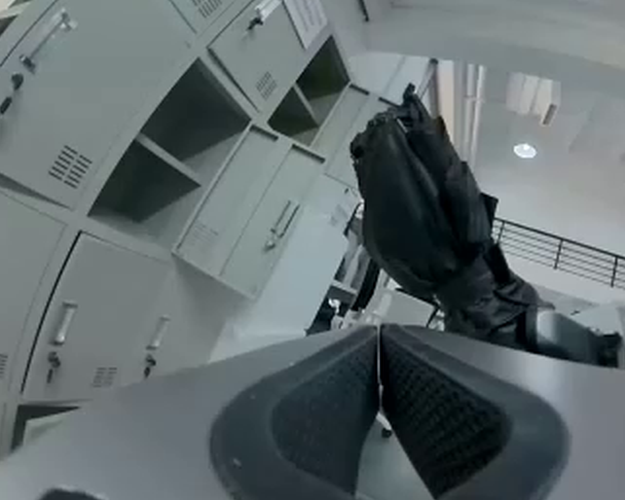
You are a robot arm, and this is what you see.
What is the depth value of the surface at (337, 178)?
1052 mm

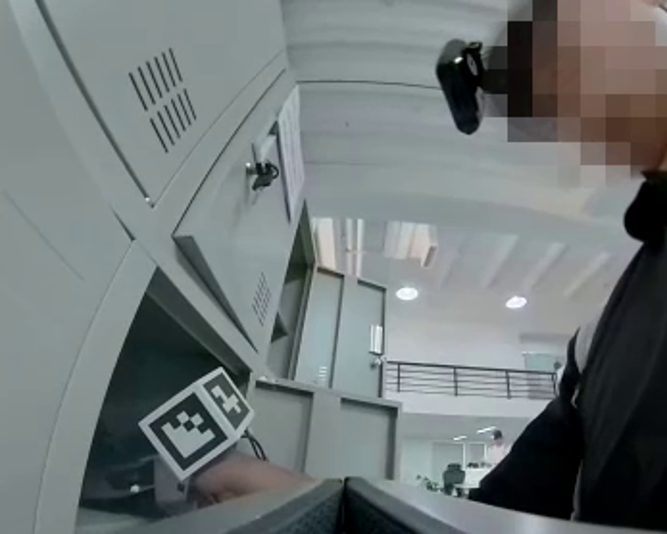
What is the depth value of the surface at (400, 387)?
5707 mm

